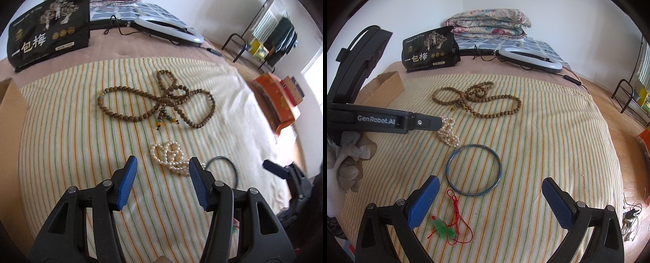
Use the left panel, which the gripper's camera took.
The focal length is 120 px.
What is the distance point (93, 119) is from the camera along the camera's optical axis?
0.14 metres

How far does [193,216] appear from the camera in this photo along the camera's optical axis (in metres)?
0.12

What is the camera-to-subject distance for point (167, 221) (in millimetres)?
108

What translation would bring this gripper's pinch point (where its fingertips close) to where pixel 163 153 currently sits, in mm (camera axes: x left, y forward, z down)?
(-2, 11, -5)

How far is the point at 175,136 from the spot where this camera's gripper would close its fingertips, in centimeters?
4.0

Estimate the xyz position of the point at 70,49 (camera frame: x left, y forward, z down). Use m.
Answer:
(0.202, 0.177, -0.173)

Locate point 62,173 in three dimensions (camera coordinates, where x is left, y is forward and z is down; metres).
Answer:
(0.108, 0.095, 0.050)

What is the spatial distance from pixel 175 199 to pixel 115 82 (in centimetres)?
17.6

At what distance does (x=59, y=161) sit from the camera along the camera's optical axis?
0.10m

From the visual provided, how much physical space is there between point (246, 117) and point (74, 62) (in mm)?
377

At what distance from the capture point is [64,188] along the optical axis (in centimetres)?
8.9

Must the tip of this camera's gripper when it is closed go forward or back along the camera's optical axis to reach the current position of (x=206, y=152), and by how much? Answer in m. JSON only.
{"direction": "forward", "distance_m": 0.031}

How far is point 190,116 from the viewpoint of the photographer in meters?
0.18

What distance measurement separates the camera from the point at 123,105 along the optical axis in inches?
6.12

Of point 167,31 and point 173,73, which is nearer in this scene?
point 173,73

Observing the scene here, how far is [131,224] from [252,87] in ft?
5.41

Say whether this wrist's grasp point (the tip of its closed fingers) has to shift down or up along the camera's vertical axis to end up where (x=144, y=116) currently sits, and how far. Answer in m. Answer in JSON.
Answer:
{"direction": "up", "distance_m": 0.049}

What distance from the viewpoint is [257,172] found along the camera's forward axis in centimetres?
17.6

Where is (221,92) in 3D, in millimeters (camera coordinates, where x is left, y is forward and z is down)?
(-126, 236, -73)

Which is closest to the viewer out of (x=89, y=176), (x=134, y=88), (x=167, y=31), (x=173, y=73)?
(x=89, y=176)

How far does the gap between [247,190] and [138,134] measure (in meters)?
0.20

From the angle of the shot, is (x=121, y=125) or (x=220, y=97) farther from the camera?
(x=220, y=97)

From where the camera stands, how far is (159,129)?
0.15 m

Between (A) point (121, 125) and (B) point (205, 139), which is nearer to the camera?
(A) point (121, 125)

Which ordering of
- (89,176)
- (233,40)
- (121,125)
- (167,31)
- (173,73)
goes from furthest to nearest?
(233,40) → (167,31) → (173,73) → (121,125) → (89,176)

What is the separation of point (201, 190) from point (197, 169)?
1.9 cm

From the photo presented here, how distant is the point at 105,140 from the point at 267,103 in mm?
1727
